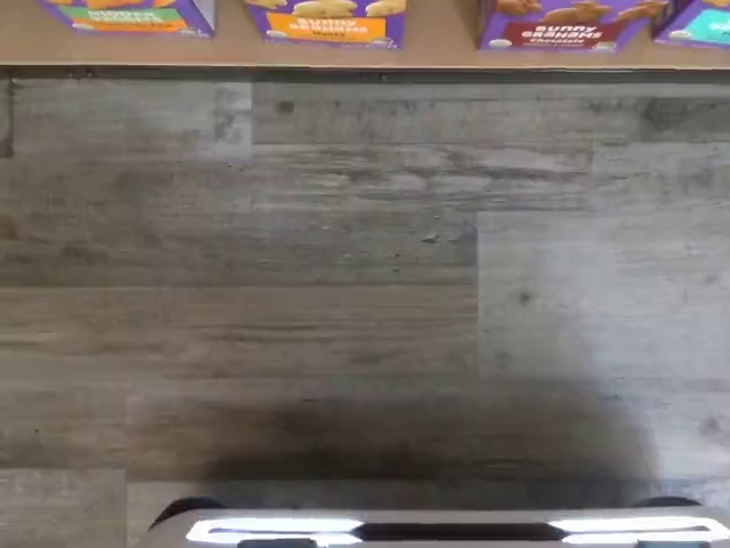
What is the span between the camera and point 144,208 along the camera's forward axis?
0.761m

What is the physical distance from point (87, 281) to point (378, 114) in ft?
1.211

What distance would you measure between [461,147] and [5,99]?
1.656 feet

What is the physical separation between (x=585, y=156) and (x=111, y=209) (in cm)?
52.5

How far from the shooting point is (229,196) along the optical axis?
76.0cm

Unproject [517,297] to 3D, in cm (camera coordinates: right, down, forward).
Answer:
(15.7, 1.2, 75.9)

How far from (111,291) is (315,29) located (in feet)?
1.183

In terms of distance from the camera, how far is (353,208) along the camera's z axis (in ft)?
2.489

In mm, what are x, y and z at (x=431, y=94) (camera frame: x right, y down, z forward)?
(63, -211, 759)

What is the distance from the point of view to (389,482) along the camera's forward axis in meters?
0.760

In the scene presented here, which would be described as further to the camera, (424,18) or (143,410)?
(143,410)

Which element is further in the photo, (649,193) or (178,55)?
(649,193)

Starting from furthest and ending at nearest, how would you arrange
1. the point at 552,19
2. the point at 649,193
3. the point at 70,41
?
the point at 649,193, the point at 70,41, the point at 552,19

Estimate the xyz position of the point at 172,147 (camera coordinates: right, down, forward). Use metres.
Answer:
(-0.222, -0.152, 0.760)

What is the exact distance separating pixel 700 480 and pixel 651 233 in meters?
0.275

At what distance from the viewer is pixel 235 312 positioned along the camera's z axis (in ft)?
2.496

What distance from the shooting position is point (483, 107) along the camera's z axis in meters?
0.759

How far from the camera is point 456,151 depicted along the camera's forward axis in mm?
759

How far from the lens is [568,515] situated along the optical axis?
518 mm

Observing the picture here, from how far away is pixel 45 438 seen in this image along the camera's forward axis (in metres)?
0.763

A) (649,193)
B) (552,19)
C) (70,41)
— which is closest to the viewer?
(552,19)

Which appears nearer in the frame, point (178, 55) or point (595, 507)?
point (178, 55)

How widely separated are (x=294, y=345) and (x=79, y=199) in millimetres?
286
